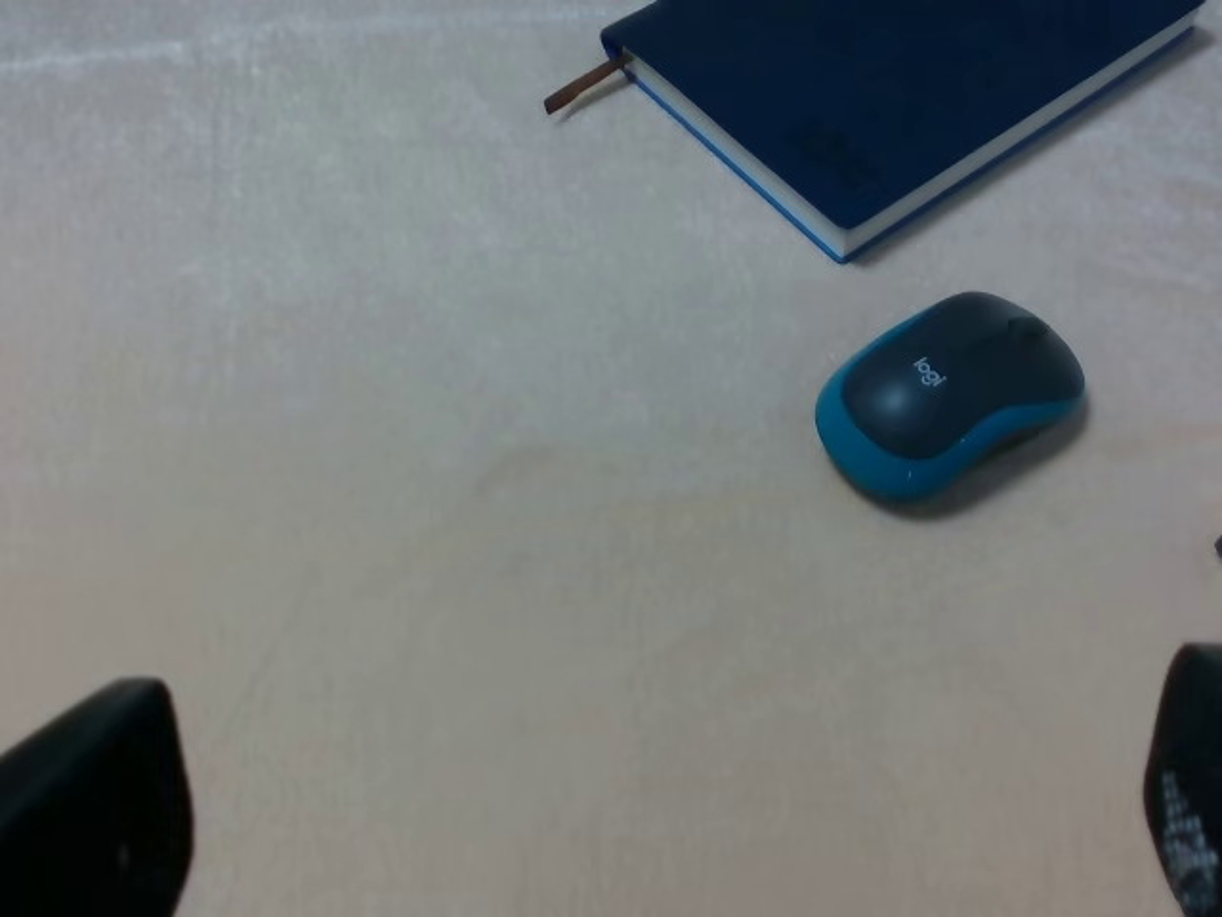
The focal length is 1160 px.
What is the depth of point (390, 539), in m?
0.391
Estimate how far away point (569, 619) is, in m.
0.375
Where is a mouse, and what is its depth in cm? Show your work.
Location: (951, 396)
Endpoints: (831, 460), (1051, 330)
Apparent size = √((1051 − 831)² + (460 − 330)²) = 256 px
True size ≈ 8.8 cm
Depth = focal length × true size / apparent size = 1160 × 8.8 / 256 = 39.9 cm
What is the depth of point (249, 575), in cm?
38.5
